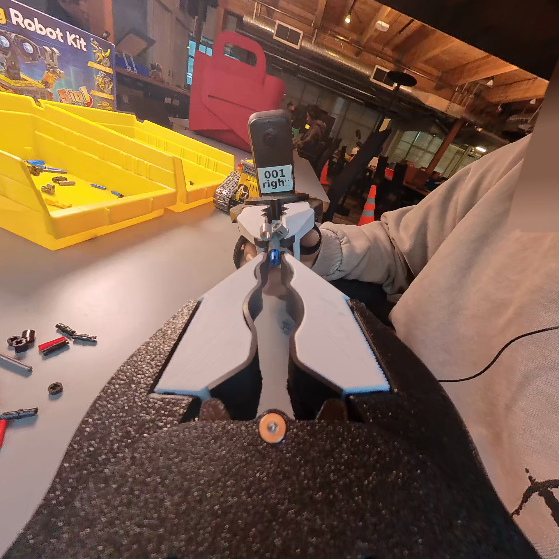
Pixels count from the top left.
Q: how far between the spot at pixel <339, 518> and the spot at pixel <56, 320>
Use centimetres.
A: 26.6 centimetres.
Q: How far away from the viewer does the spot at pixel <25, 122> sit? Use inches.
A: 15.8 inches.
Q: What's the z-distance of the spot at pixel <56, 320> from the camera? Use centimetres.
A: 20.7 centimetres.
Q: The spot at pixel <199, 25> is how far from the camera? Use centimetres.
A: 380.9 centimetres.
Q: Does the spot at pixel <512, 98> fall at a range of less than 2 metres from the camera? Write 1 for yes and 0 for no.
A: 0
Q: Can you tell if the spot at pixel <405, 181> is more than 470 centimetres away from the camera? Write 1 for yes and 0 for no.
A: 0
